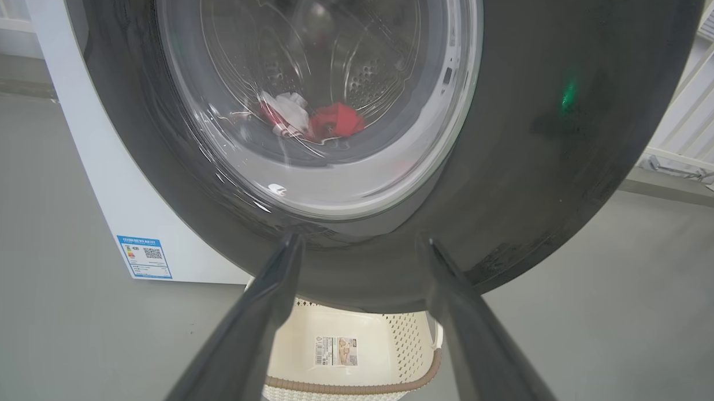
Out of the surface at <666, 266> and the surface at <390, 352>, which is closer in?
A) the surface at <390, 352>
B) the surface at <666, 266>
A) the surface at <390, 352>
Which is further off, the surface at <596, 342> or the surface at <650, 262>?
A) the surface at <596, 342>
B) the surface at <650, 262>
B) the surface at <650, 262>
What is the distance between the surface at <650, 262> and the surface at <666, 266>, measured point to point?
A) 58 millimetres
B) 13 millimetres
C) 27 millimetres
A) 58 millimetres
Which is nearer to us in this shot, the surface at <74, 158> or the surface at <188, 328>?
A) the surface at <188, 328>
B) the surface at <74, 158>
A) the surface at <188, 328>
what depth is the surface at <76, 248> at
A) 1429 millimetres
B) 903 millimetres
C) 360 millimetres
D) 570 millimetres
D) 570 millimetres
